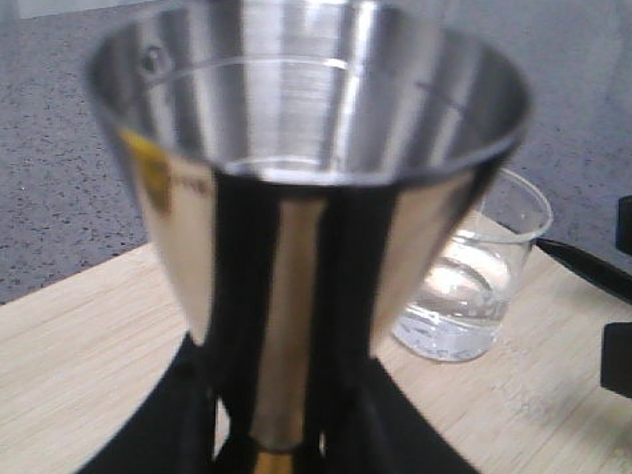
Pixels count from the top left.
What's the camera depth reading for pixel (85, 240)? 302 mm
Find the distance between pixel (276, 80) and the camera. 102 mm
What's the distance to pixel (419, 96) from the camera position? 99 mm
What's the straight distance from pixel (419, 96) over to pixel (383, 344)? 164 mm
